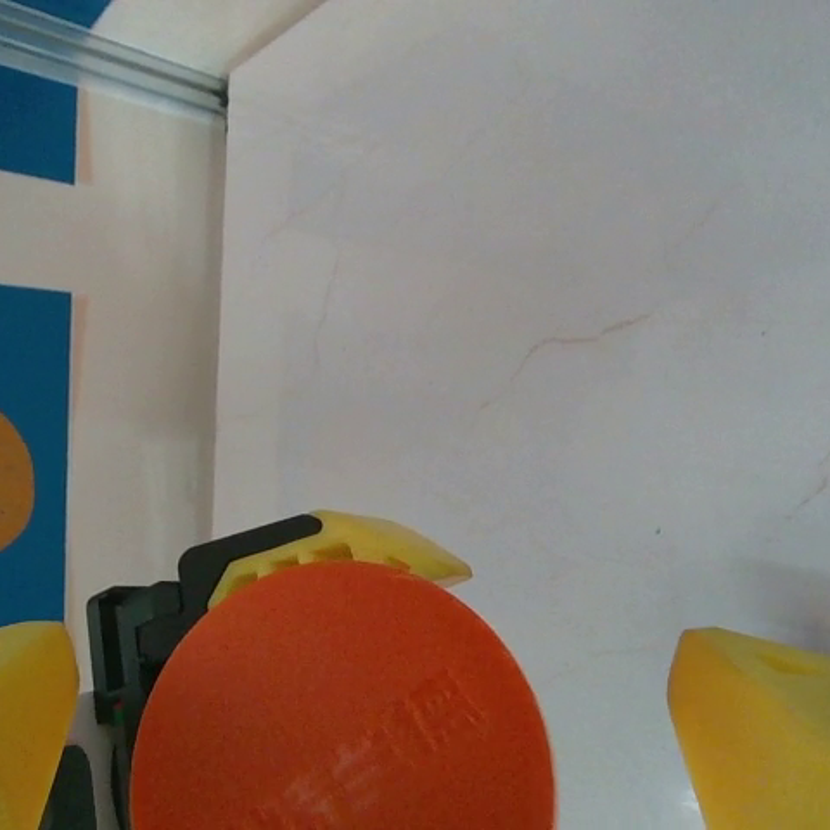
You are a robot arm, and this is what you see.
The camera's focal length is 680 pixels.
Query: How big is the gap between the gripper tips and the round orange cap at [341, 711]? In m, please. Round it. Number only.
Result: 0.01
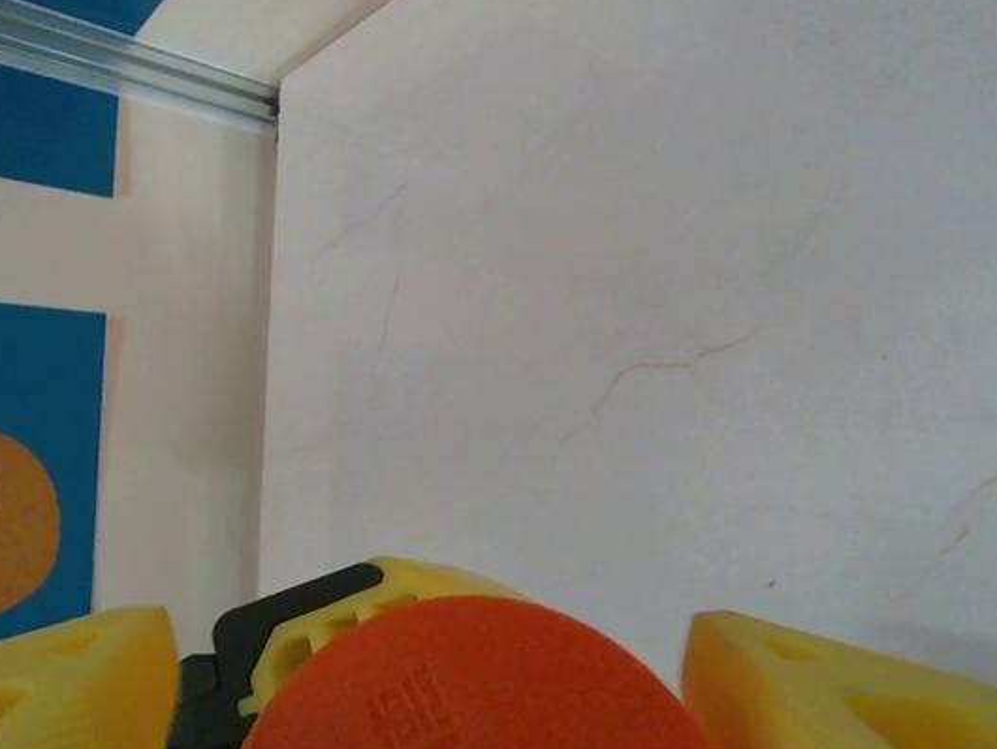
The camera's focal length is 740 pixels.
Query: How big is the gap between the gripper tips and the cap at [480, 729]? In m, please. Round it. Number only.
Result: 0.03
